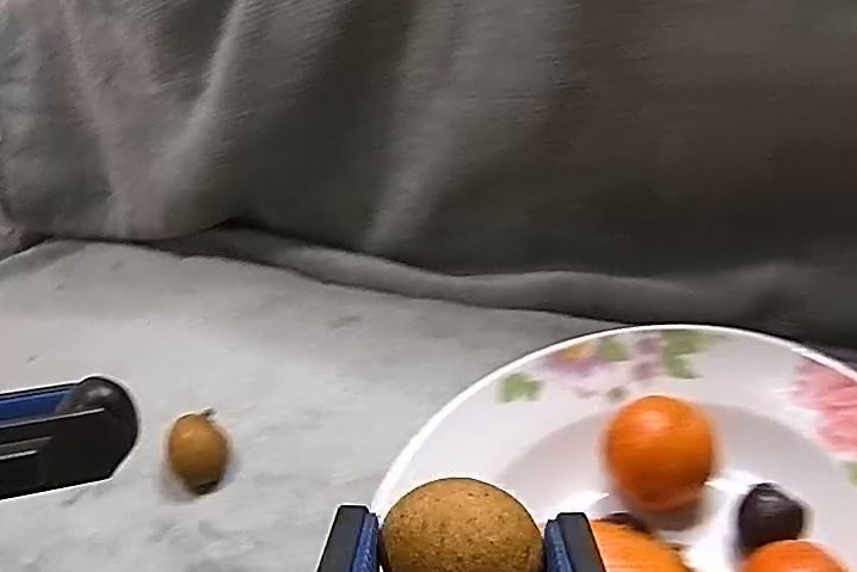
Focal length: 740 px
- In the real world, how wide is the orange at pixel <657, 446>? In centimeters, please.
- Maybe 3.5 cm.
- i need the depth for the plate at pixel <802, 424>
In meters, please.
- Depth: 0.224 m.
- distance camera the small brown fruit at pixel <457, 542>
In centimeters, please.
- Its depth is about 11.1 cm.
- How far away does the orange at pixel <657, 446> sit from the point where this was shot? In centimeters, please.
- Its depth is about 21.4 cm.
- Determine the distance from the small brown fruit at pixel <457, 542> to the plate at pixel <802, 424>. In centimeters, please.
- My estimate is 16.1 cm.
